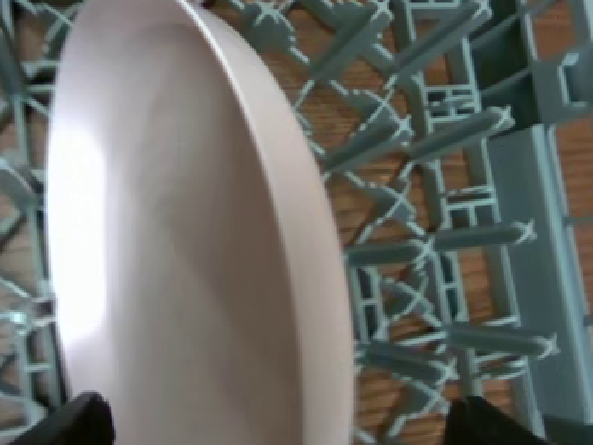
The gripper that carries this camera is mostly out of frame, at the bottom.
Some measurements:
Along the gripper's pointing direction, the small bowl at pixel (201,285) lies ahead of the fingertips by 0.08 m.
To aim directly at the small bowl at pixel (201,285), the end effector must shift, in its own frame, down.
